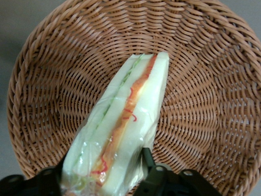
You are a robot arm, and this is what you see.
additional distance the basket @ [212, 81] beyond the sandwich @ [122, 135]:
7.3 cm
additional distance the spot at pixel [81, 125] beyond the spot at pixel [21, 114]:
3.5 cm
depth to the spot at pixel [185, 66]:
20.1 cm
